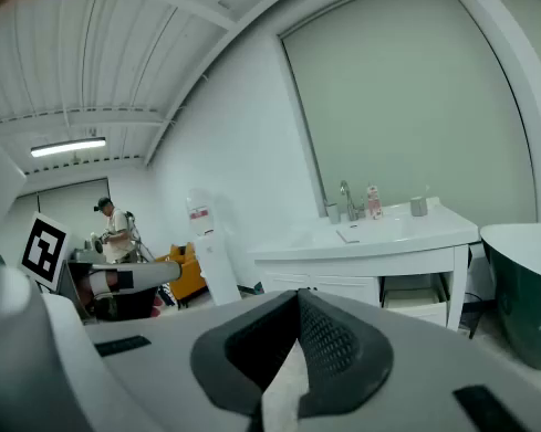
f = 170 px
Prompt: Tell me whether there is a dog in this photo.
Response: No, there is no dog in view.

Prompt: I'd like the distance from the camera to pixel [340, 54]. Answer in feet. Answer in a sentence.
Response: The camera is 2.8 feet from pixel [340, 54].

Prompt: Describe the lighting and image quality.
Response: Evenly lit, with a cool greenish tint and wide-angle distortion.

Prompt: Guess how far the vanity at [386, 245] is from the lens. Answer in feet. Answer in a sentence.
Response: It's roughly 1.6 feet from the lens.

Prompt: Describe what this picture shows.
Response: A dark gripper is in the foreground of a white room with a sink vanity on the right, part of a dark green tub at the edge, and a person in a cap standing near an orange chair in the background.

